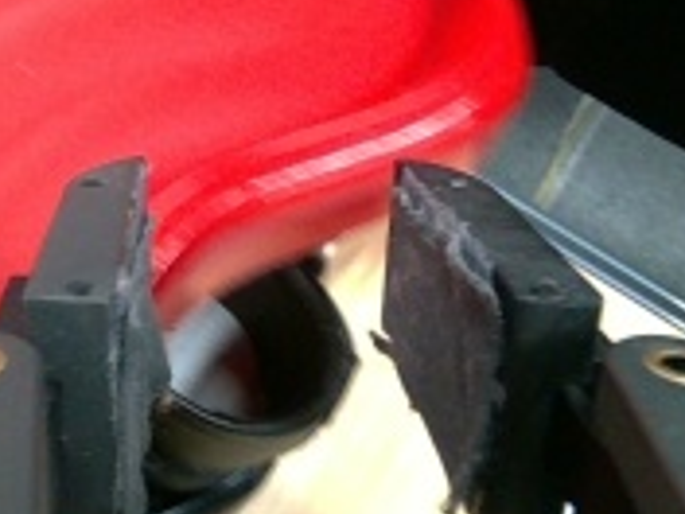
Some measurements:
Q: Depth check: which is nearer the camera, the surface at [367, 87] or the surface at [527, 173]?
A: the surface at [367, 87]
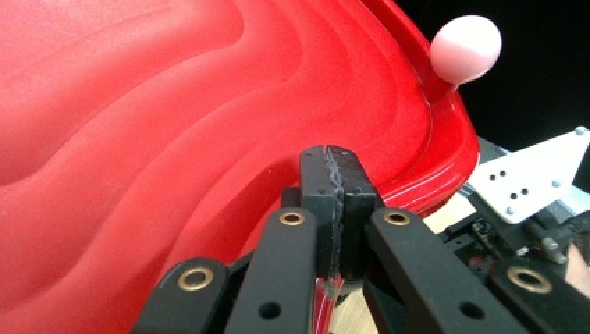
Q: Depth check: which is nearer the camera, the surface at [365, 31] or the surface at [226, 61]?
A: the surface at [226, 61]
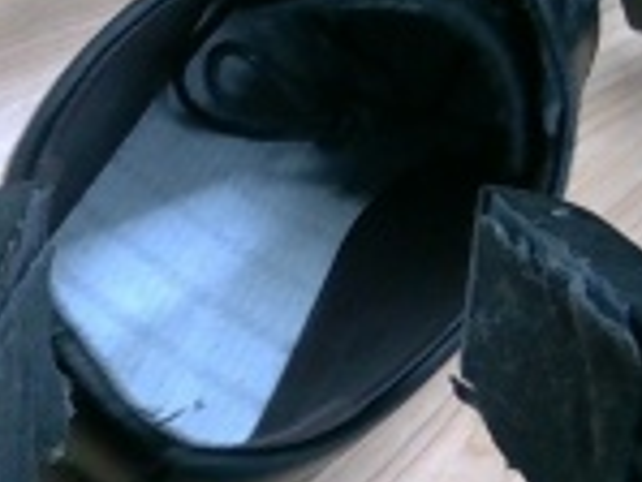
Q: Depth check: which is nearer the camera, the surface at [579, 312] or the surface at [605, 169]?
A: the surface at [579, 312]
